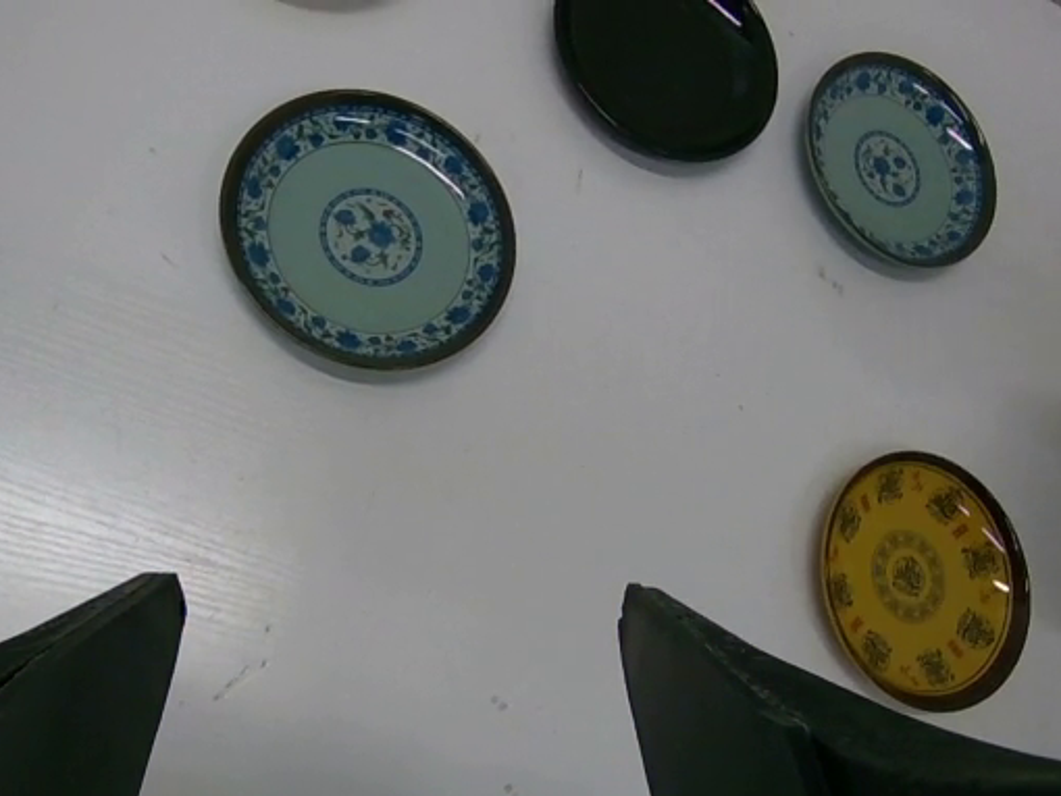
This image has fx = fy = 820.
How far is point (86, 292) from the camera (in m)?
0.377
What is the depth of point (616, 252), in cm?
46.3
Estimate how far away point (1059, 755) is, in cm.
49.2
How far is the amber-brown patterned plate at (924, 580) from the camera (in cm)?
47.5
